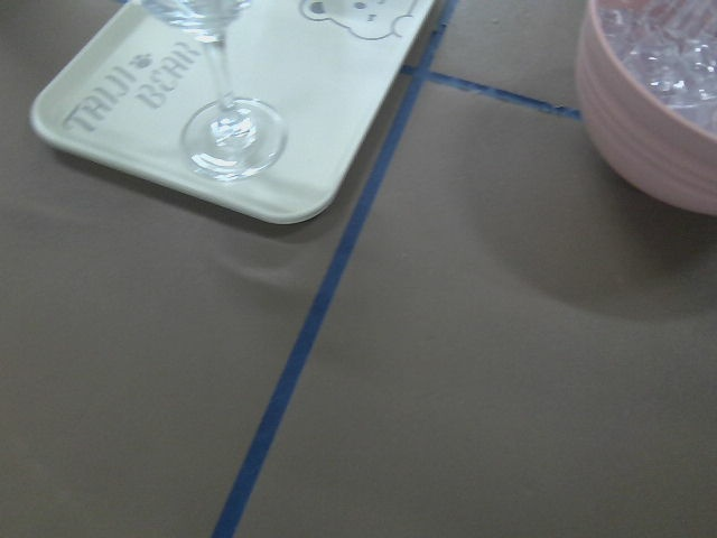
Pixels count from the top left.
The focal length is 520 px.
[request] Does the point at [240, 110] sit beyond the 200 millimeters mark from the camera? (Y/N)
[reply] Y.
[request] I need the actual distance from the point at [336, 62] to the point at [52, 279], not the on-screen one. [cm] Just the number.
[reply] 24.9
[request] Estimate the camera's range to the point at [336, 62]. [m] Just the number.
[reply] 0.397
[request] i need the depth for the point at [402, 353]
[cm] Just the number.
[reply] 29.3
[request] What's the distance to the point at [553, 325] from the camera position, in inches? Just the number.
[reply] 11.9
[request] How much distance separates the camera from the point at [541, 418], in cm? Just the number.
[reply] 27.8
